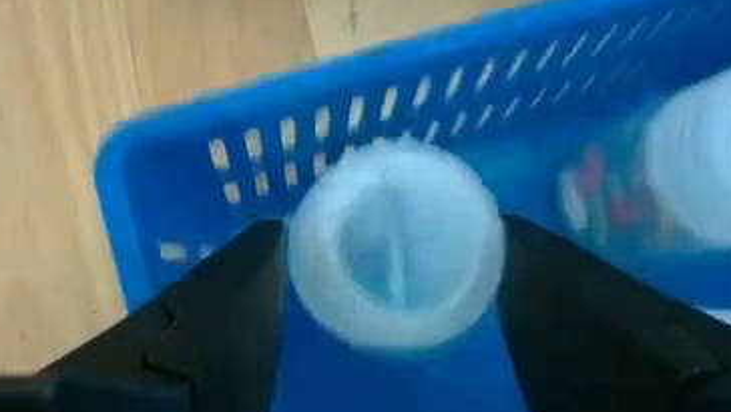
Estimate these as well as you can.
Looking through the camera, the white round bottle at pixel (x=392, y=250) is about 10 centimetres away.
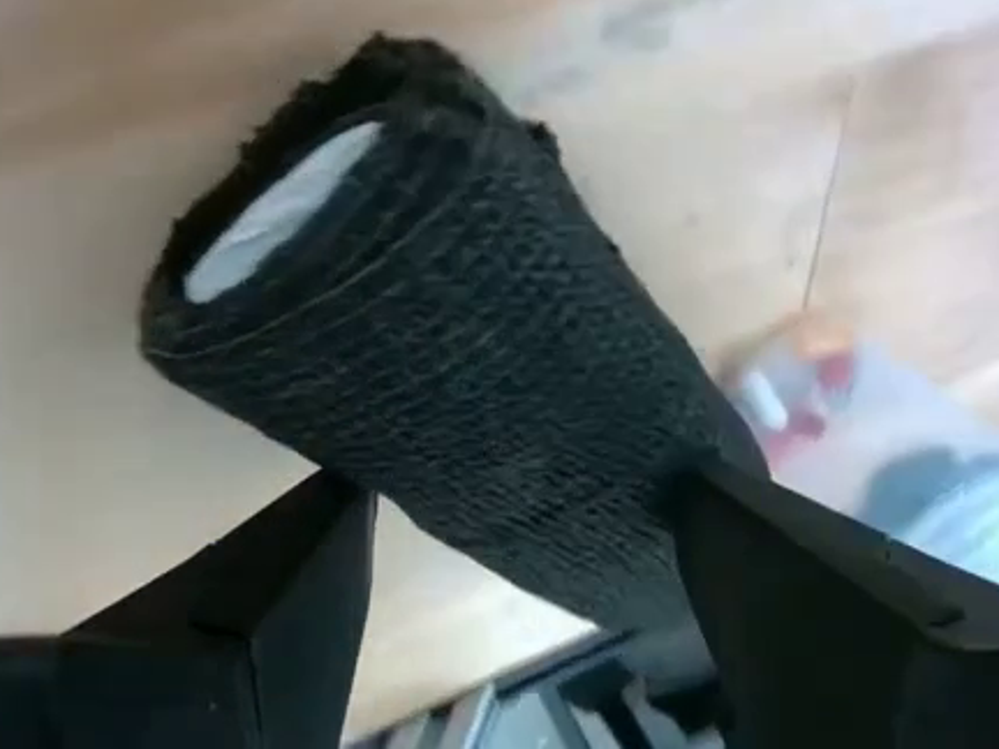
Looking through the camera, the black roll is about 8 centimetres away.
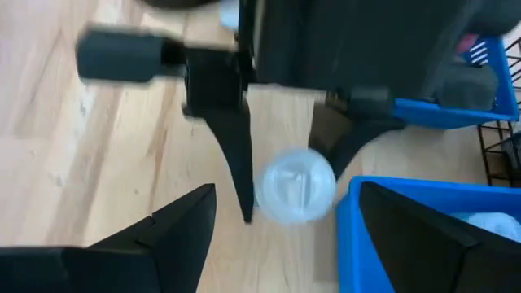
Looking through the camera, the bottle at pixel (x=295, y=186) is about 11 centimetres away.
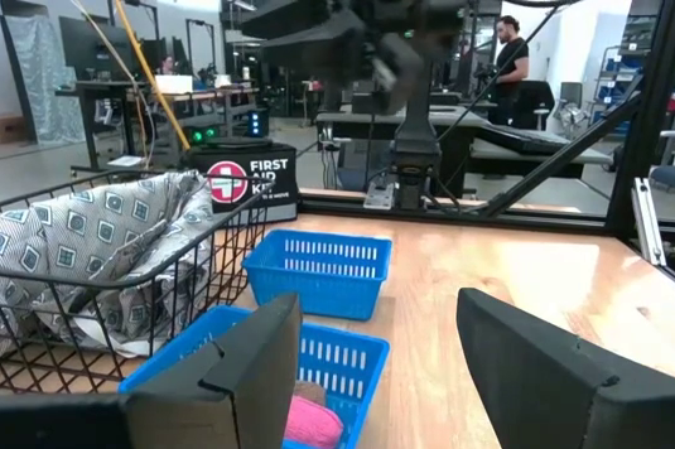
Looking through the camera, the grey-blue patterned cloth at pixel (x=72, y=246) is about 35 centimetres away.
